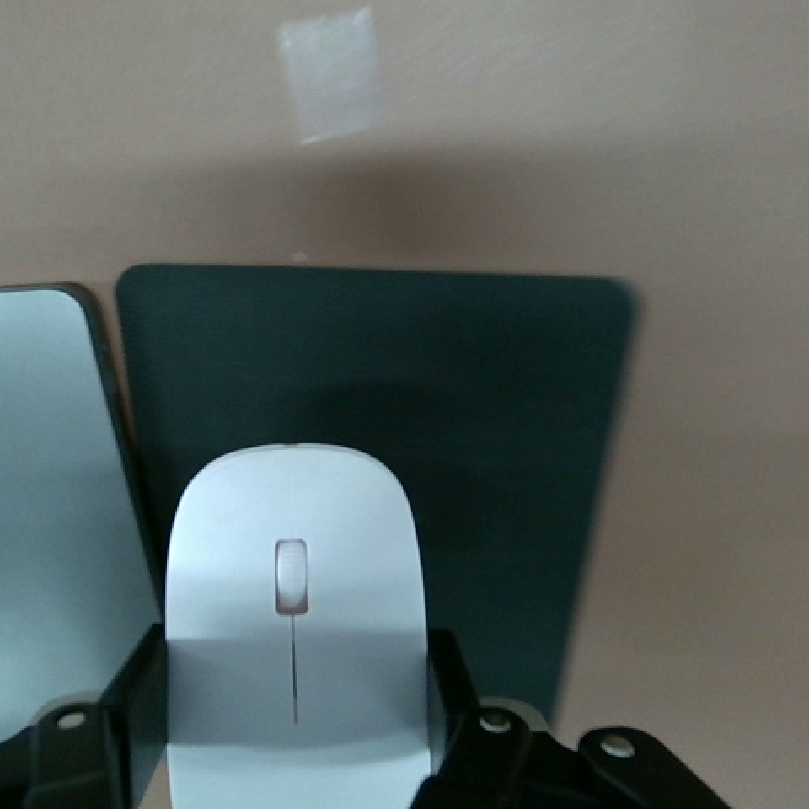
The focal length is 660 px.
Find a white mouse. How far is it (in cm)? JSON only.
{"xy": [299, 683], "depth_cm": 14.1}
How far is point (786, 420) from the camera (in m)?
0.21
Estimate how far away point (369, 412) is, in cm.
21.9
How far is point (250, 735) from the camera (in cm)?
14.0
